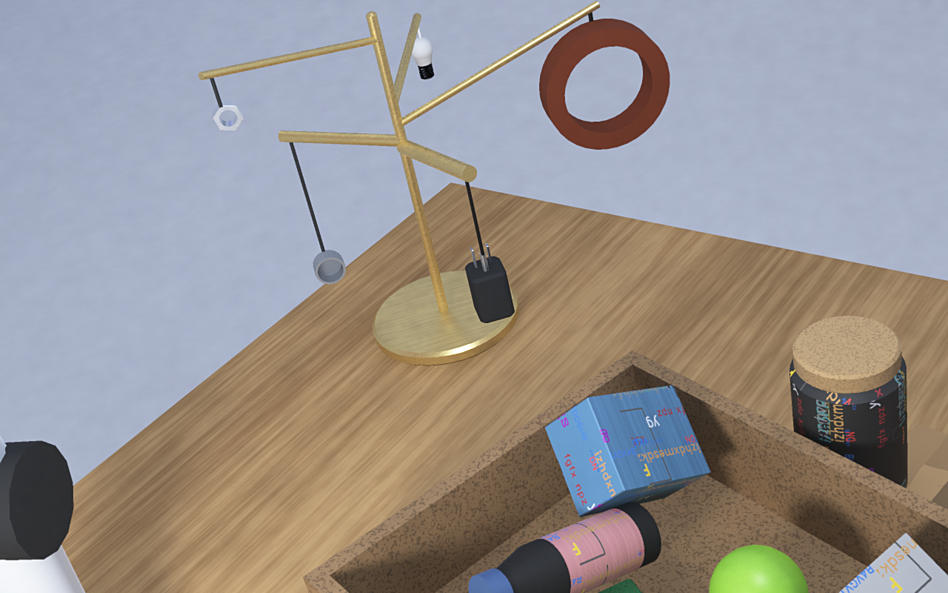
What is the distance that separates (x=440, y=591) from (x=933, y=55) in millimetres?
2225

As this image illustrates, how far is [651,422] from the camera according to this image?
2.838 ft

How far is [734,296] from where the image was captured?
1.137m

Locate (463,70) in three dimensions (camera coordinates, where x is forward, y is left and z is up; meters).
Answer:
(3.176, 0.026, 0.551)

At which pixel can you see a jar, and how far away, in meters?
(852, 393), 0.836 meters

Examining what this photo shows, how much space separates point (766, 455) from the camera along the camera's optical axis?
2.891 ft

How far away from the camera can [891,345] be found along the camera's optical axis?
846mm

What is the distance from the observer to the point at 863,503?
824 millimetres

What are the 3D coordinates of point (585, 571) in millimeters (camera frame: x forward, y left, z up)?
(809, -69, -170)

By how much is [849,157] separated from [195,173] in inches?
56.52

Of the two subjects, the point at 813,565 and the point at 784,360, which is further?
the point at 784,360

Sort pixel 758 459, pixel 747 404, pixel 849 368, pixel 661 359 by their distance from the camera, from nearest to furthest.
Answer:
1. pixel 849 368
2. pixel 758 459
3. pixel 747 404
4. pixel 661 359

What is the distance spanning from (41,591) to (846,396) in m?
0.525

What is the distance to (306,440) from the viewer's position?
3.553 ft

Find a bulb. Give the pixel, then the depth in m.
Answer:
(424, 57), 1.222 m

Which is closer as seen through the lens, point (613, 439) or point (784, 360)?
point (613, 439)

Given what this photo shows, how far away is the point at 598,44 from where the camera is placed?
3.474 ft

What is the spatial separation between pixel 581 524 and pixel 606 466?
40mm

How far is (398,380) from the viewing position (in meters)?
1.128
